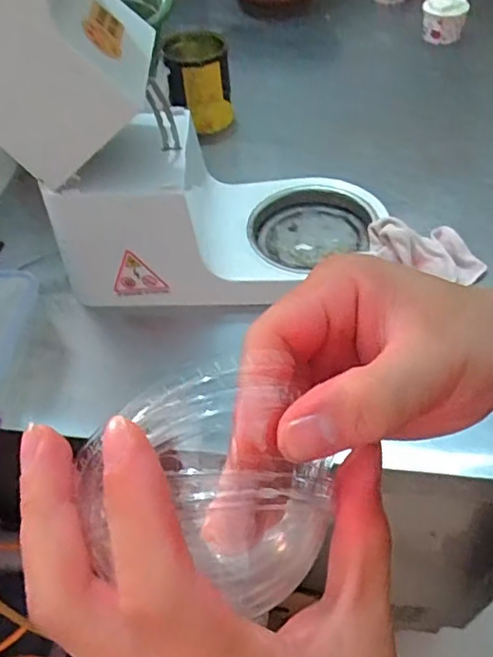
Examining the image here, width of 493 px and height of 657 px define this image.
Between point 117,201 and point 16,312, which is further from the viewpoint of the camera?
point 16,312

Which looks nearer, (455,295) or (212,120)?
(455,295)

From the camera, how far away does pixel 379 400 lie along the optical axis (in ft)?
0.51

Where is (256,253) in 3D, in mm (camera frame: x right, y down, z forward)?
(13, -88, 687)

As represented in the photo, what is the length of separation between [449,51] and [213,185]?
66.0 centimetres

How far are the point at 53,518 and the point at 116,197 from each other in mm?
469

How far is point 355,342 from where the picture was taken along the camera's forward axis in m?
0.19

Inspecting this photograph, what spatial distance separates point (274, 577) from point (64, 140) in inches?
18.86

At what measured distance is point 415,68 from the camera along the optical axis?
1.13m

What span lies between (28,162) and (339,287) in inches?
18.56

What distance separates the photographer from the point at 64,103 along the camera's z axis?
509 millimetres

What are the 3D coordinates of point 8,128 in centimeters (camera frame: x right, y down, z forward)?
(-21.4, -17.9, 53.6)

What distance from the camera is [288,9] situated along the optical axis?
4.130ft

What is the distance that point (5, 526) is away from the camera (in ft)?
2.51

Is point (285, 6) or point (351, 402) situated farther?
point (285, 6)

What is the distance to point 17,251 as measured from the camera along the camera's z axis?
0.76 meters

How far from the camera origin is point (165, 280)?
658 mm

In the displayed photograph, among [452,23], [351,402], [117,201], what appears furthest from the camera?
[452,23]

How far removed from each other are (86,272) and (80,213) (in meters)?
0.08

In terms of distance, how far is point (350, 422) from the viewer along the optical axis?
15.4 cm

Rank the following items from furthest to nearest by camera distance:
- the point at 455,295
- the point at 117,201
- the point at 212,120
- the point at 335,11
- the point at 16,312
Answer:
1. the point at 335,11
2. the point at 212,120
3. the point at 16,312
4. the point at 117,201
5. the point at 455,295

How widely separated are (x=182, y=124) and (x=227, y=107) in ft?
0.87

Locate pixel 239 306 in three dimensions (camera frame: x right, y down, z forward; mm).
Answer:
(-7, -26, 679)
